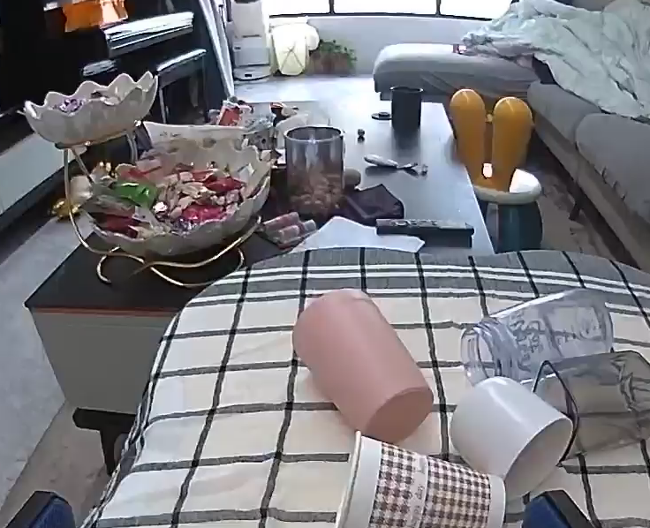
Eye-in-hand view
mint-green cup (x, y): mint-green cup not visible
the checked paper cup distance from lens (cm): 27.0
